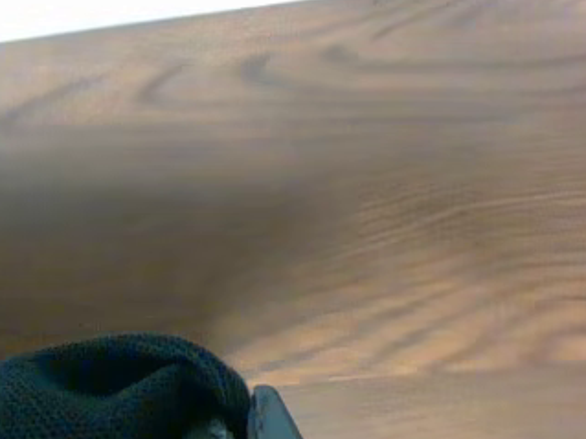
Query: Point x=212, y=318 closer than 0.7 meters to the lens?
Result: Yes
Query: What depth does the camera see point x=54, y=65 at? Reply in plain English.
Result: The estimated depth of point x=54, y=65 from the camera is 0.540 meters.
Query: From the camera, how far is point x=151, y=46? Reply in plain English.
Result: The camera sees point x=151, y=46 at a depth of 0.543 meters.
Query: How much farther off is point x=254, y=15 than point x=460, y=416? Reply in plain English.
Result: Compared with point x=460, y=416, point x=254, y=15 is farther from the lens by 0.149 meters.
